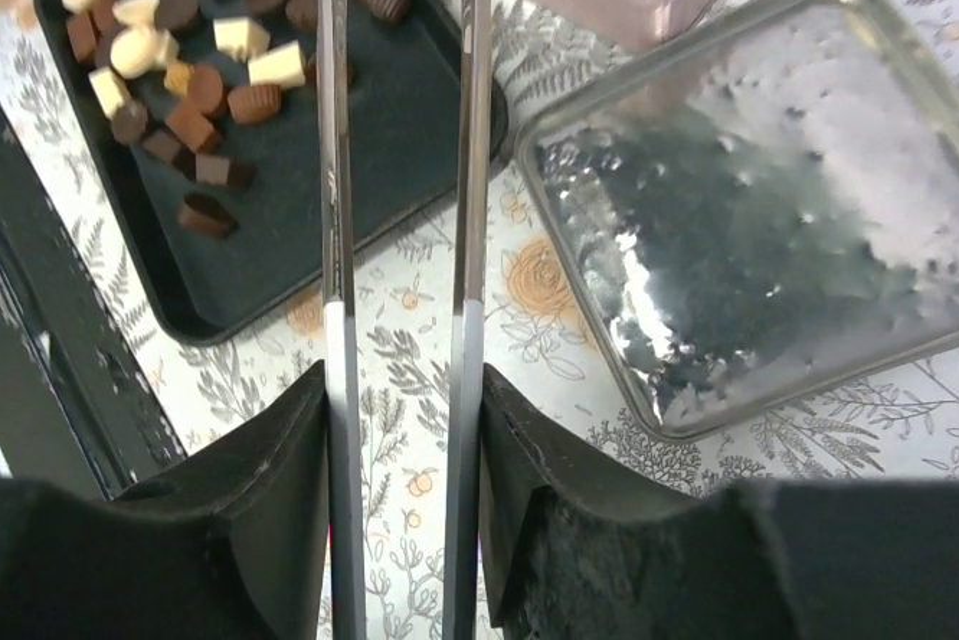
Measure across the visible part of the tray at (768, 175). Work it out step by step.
Actual span ≈ 18.9 cm
Edge pixels: (697, 30), (860, 375)
Span in pixels = √((860 - 697)² + (375 - 30)²) = 382 px
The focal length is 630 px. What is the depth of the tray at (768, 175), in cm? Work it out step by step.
Distance = focal length · actual span / span in pixels = 630 · 18.9 / 382 = 31.2 cm
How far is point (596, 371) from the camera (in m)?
0.315
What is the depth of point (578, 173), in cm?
33.2
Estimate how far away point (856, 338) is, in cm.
28.0
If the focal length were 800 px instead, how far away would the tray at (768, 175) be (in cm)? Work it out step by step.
Distance = focal length · actual span / span in pixels = 800 · 18.9 / 382 = 39.6 cm
